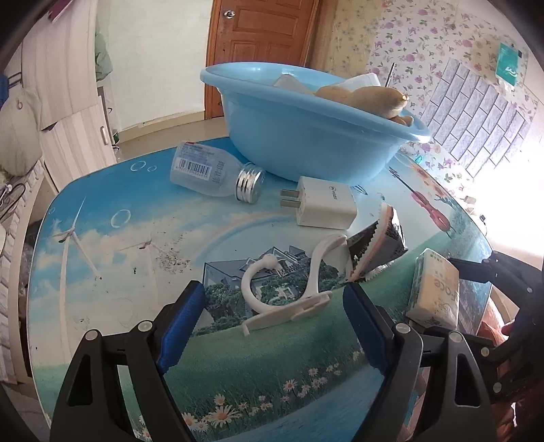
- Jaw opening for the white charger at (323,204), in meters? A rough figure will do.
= 0.04
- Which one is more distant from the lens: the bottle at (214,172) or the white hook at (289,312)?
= bottle
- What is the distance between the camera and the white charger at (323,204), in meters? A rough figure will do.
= 0.15
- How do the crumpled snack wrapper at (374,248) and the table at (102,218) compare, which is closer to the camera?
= crumpled snack wrapper
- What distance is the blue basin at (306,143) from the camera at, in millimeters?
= 143
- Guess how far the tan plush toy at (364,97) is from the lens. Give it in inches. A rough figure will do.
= 5
